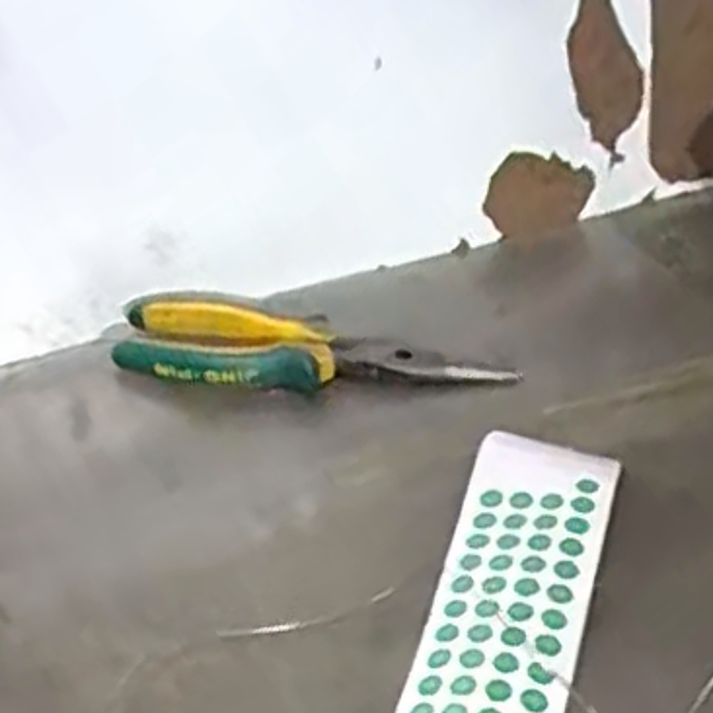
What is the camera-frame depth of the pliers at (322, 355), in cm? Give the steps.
Edge pixels: (122, 339), (522, 377)
Physical span across the line of sight ≈ 20.6 cm
Span in pixels = √((522 − 122)² + (377 − 339)²) = 402 px
Focal length ≈ 1130 px
Depth = focal length × physical span ÷ span in pixels = 1130 × 20.6 ÷ 402 = 57.9 cm
